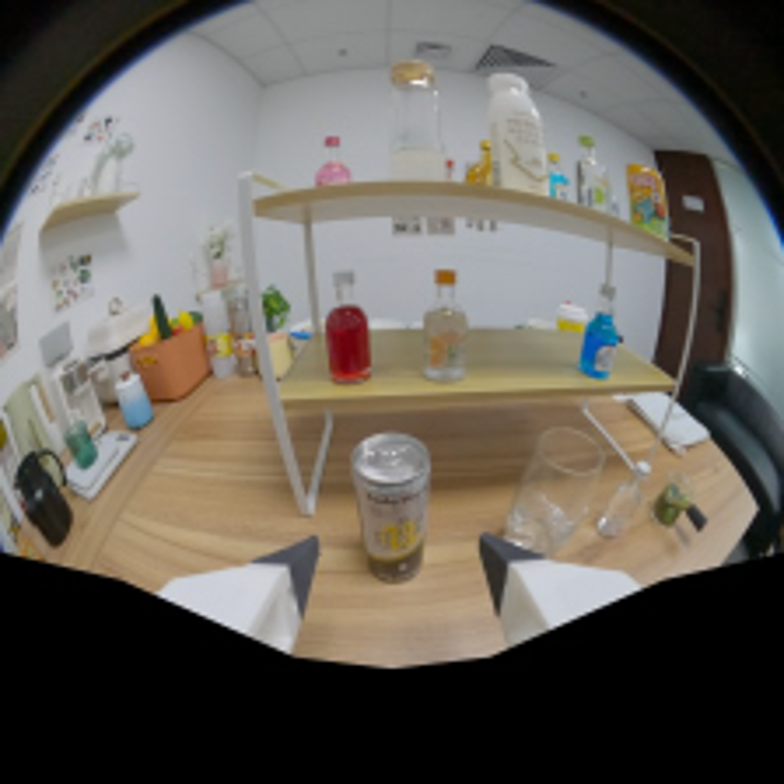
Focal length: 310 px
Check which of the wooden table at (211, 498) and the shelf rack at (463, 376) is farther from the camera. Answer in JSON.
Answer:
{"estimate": "wooden table"}
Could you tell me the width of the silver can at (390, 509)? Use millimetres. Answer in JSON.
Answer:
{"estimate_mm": 47}
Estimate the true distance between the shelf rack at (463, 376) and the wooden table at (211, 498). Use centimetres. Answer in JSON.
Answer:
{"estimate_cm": 35.6}
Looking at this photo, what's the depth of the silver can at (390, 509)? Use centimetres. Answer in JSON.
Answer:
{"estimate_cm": 19.7}
